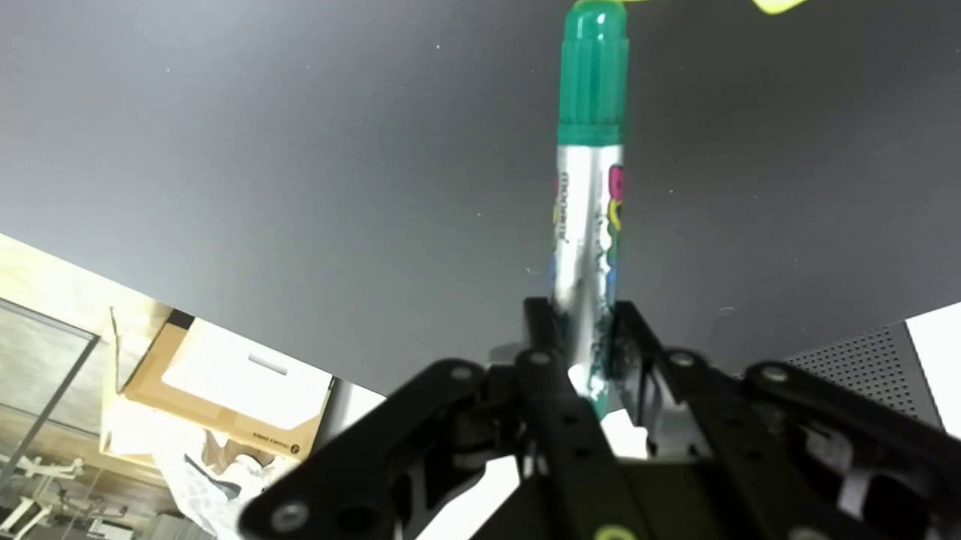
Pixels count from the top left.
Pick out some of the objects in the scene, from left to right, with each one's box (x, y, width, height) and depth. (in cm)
1. cardboard box: [101, 310, 228, 154]; 157.8 cm
2. white plastic bag: [152, 416, 144, 124]; 222.7 cm
3. cardboard box: [162, 320, 170, 110]; 151.7 cm

